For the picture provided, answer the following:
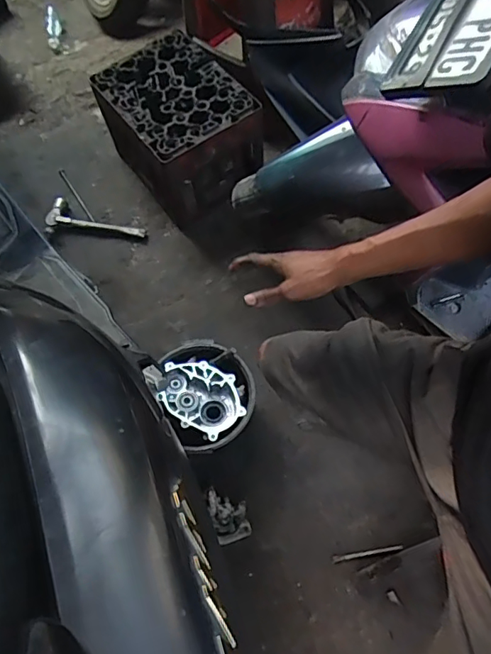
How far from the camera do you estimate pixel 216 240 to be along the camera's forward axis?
1378mm

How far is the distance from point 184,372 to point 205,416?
0.353 feet

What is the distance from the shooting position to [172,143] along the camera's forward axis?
1.211m

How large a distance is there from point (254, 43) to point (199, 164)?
33.9 centimetres

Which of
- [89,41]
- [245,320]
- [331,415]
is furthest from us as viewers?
[89,41]

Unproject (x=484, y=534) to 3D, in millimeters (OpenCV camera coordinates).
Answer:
(235, 204, 492)

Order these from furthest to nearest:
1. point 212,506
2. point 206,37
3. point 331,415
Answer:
point 206,37 > point 212,506 > point 331,415

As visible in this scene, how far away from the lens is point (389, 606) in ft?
3.229

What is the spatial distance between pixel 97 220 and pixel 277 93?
616 millimetres

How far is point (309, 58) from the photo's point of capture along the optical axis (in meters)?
1.251

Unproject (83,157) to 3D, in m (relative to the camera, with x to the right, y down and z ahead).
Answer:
(-0.518, -0.539, 1.587)

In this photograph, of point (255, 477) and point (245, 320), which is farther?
point (245, 320)

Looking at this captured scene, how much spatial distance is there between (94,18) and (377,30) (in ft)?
5.596

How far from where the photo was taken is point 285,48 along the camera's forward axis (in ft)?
4.129

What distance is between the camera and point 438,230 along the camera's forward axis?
0.491 metres

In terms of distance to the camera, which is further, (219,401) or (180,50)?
(180,50)

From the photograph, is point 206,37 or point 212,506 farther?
point 206,37

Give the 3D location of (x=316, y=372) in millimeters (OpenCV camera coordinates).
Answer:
(102, 66, 718)

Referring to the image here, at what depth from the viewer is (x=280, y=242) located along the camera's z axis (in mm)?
1318

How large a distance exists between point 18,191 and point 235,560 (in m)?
1.203

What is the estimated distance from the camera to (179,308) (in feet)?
4.272

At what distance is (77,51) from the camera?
6.649ft

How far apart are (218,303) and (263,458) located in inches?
16.73
